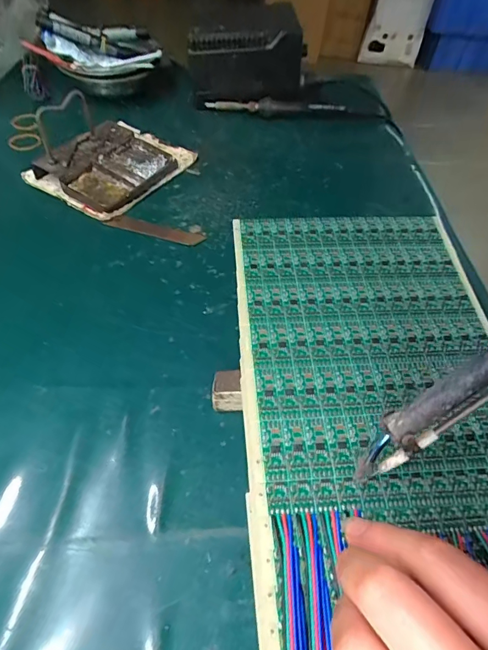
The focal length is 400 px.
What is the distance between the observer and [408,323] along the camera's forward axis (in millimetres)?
265

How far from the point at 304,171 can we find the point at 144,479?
37.5 cm

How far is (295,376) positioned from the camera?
23.9 cm

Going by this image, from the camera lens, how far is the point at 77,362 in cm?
29.5

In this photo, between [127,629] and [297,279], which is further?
[297,279]

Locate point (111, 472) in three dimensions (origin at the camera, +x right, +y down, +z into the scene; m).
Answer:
(-0.082, 0.091, 0.247)

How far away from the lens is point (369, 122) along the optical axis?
54.4cm

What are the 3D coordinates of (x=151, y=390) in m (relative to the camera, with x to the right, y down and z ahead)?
(-0.065, 0.046, 0.286)

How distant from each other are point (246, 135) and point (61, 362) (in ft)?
1.245

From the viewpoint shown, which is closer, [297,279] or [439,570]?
[439,570]

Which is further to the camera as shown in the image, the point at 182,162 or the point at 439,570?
the point at 182,162

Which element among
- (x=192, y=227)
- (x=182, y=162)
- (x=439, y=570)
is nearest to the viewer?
(x=439, y=570)

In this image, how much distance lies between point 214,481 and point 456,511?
0.438ft

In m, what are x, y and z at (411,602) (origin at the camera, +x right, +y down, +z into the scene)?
(0.053, 0.087, 0.126)

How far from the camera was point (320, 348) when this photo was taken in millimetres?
250

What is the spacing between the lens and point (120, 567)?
0.717 feet

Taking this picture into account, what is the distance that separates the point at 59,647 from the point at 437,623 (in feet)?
0.591

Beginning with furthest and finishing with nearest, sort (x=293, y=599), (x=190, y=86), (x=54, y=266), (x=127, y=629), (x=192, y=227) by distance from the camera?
(x=190, y=86)
(x=192, y=227)
(x=54, y=266)
(x=127, y=629)
(x=293, y=599)

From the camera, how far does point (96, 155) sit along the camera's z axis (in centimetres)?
42.3

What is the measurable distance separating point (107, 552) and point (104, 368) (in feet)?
0.398

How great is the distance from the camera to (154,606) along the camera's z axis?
0.208 metres

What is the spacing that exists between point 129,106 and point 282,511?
1.788 ft

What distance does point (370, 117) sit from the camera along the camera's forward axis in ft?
1.770
